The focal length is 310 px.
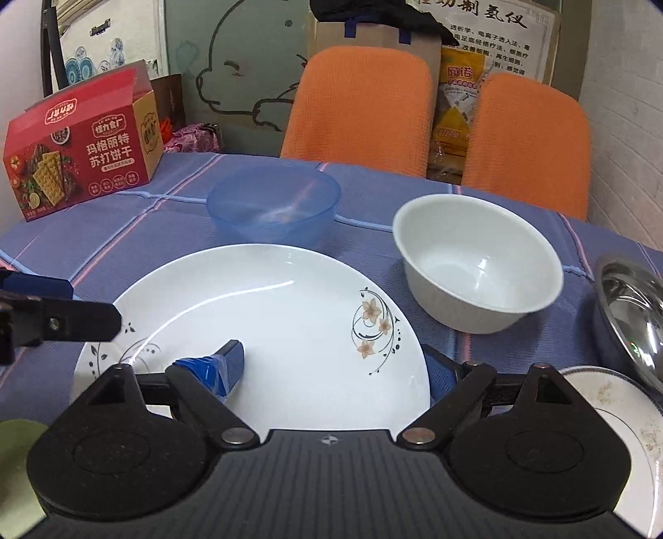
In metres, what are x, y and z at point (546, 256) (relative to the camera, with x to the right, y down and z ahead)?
(0.145, -0.009, 0.171)

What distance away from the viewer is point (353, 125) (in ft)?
2.304

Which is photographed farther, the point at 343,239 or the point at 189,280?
the point at 343,239

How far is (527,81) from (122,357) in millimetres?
910

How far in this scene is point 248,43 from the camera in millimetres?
1080

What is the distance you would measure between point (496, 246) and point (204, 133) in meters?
1.373

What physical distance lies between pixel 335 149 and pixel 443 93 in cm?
50.9

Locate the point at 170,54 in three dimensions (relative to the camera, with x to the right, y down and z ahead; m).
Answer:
(-0.837, -1.125, 1.164)

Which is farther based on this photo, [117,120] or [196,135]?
[196,135]

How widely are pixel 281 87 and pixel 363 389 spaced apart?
1.396m

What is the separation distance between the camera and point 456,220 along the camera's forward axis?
0.715 feet

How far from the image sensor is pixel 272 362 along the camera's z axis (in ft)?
0.478

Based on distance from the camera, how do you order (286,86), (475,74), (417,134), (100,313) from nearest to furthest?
(100,313) → (417,134) → (475,74) → (286,86)

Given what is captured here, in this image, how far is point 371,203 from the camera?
0.293m

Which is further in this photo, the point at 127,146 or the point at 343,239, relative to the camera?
the point at 127,146

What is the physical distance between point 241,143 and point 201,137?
0.263 meters

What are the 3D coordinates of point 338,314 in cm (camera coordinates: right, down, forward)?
(0.4, 2.3, 16.0)

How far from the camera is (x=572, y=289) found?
209 mm

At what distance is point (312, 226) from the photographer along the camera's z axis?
211 mm

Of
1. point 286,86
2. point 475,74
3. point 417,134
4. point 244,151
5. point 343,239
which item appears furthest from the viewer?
point 244,151

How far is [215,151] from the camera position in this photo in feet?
4.326

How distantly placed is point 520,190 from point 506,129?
161 millimetres

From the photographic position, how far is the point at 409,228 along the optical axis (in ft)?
0.657
